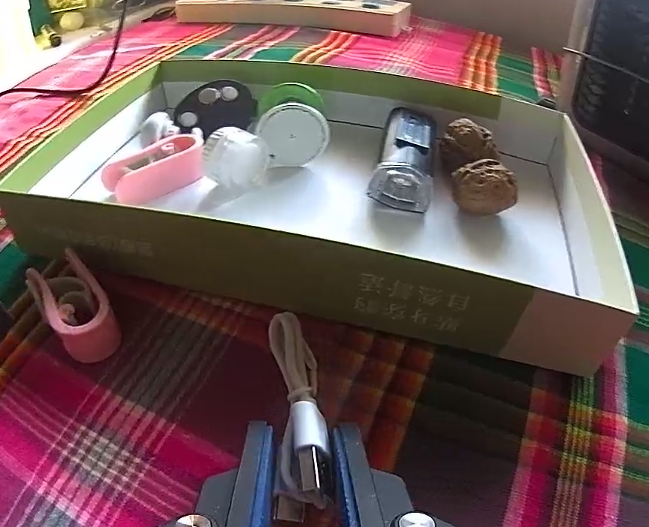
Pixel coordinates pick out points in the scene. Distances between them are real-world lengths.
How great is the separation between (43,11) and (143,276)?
0.629m

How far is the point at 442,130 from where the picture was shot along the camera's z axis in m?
0.238

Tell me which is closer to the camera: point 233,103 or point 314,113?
point 314,113

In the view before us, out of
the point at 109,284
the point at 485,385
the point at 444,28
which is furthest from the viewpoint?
the point at 444,28

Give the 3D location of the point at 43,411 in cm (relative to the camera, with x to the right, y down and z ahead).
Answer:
(-9.2, 4.7, 12.6)

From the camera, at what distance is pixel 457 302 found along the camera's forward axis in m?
0.133

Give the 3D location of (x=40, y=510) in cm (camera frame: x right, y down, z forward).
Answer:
(-8.3, 7.0, 10.2)

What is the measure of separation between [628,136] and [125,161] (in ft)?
0.929

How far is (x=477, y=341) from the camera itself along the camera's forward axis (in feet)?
0.466

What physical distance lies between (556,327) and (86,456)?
14.8 cm

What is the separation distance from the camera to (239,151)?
193 millimetres

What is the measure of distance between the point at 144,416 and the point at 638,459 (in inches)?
6.45

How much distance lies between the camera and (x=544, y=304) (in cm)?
12.4

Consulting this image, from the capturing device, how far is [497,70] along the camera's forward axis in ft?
1.204

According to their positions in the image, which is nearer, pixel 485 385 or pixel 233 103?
pixel 485 385

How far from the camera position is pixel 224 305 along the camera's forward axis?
0.528ft

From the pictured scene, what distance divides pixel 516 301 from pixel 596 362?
0.138 ft

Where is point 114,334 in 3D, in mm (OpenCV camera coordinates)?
(-70, 22, 142)

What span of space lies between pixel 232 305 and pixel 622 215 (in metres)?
0.210

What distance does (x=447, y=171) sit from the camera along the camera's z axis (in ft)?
0.723

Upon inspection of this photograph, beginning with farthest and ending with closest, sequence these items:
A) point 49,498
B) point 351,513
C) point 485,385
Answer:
point 485,385
point 49,498
point 351,513

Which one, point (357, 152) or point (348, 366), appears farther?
point (357, 152)

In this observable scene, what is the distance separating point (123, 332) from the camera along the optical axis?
0.151 meters
